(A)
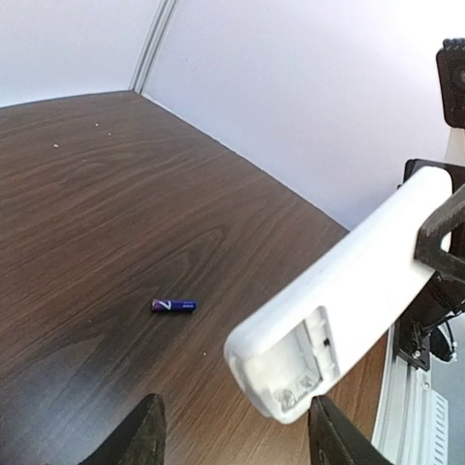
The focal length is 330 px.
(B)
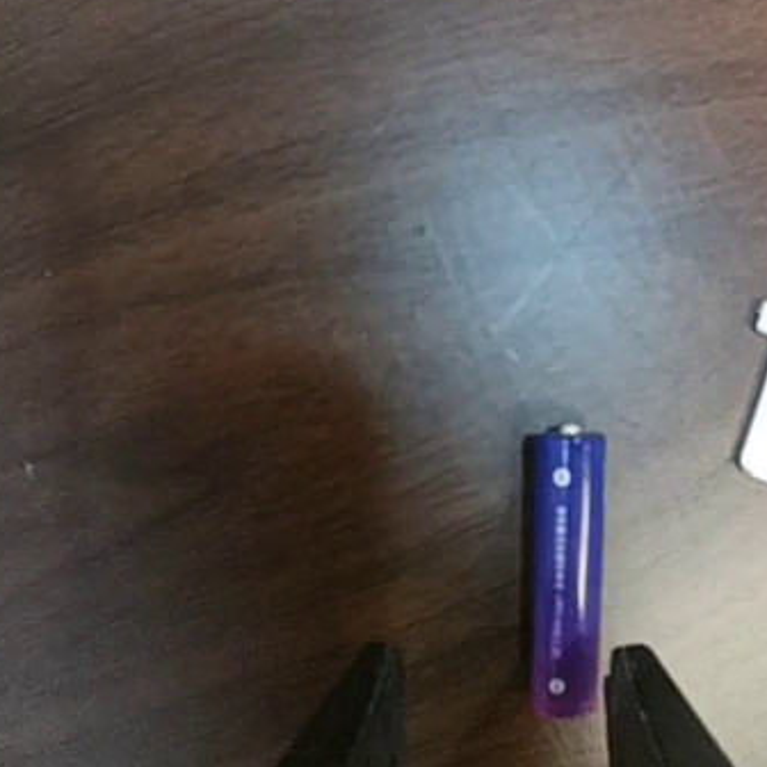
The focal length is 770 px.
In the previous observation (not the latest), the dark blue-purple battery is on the left.
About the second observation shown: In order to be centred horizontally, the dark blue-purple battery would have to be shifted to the left.
